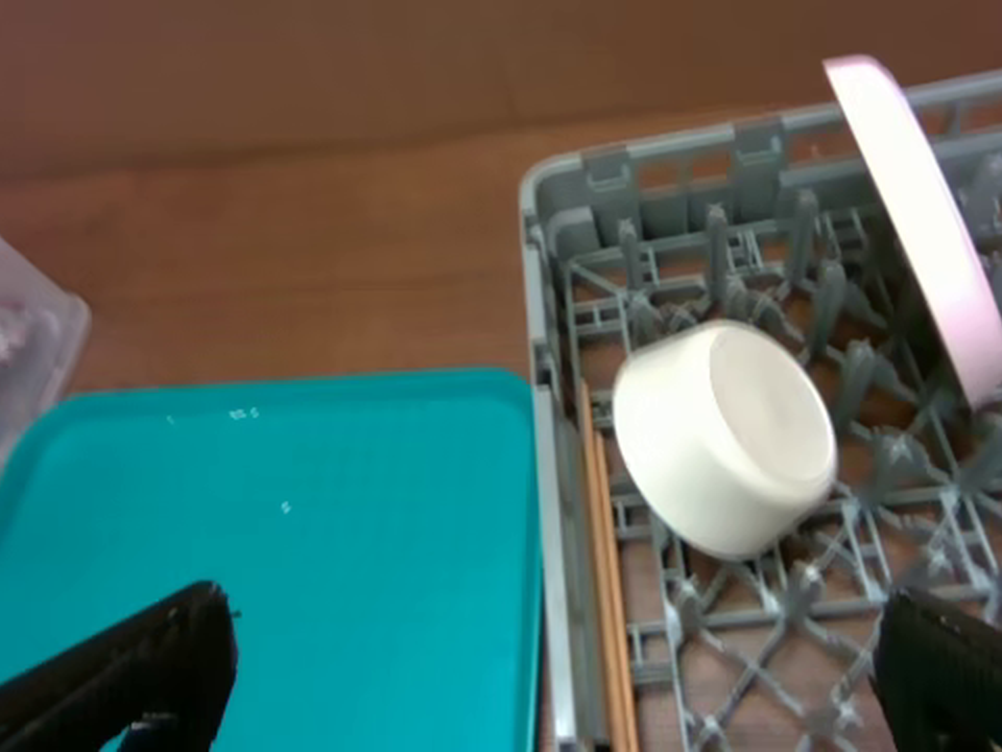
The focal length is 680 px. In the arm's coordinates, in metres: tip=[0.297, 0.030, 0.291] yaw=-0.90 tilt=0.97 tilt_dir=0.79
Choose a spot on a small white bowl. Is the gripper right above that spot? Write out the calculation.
Small white bowl: at (723, 429)
Going straight down, the gripper lands at: (654, 726)
Offset right in the picture: about 0.042 m
Offset up in the picture: about 0.109 m
Picture right, in the arm's axes = (cos(yaw), sin(yaw)) = (cos(-0.90), sin(-0.90)) = (0.622, -0.783)
Picture up, in the arm's axes = (-sin(yaw), cos(yaw)) = (0.783, 0.622)
Move = offset right * picture right + offset up * picture up = 0.042 * (0.622, -0.783) + 0.109 * (0.783, 0.622) = (0.111, 0.035) m
Goal = tip + move = (0.297, 0.030) + (0.111, 0.035) = (0.408, 0.065) m
Distance to move = sqrt(0.111^2 + 0.035^2) = 0.116 m
Lined up (within 0.02 m)? 0.116 >= 0.02, so no
